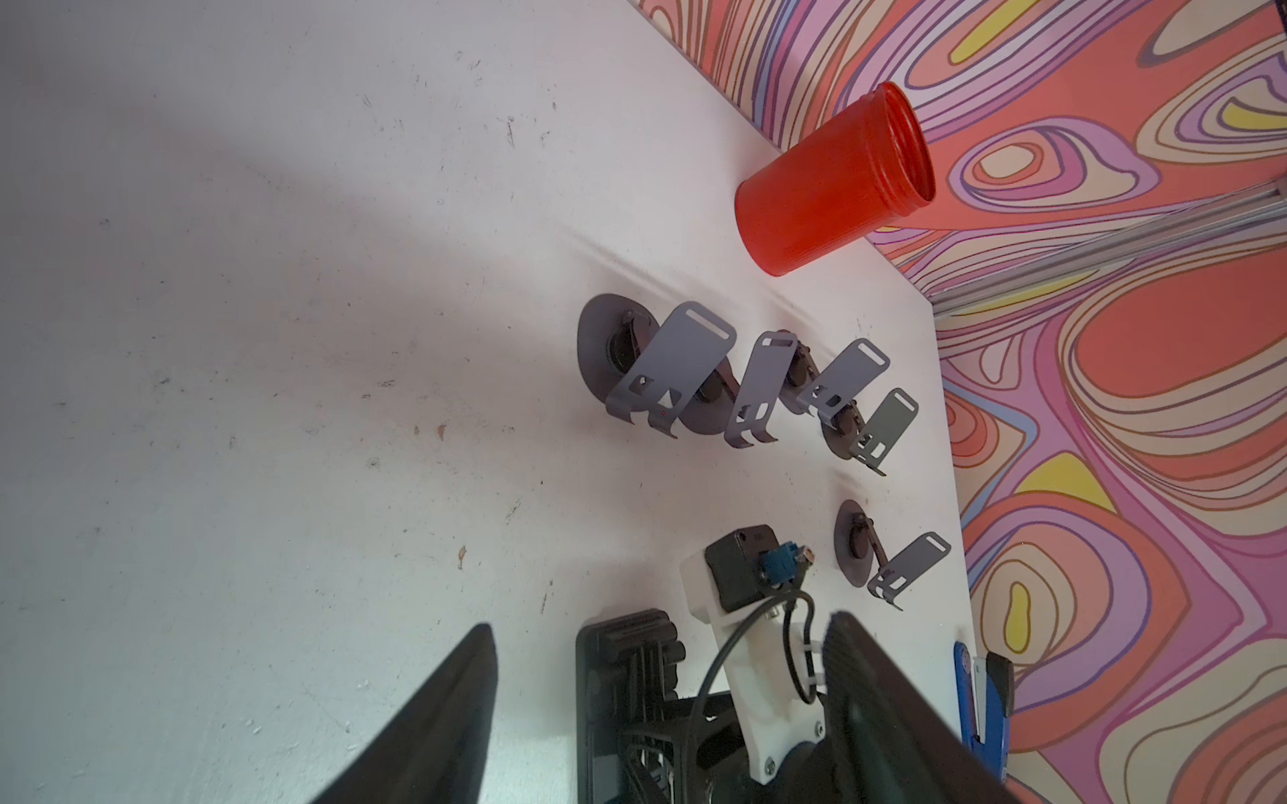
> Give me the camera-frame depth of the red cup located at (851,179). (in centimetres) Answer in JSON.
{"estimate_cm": 38.9}
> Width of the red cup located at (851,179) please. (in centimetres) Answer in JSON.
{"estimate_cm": 9.8}
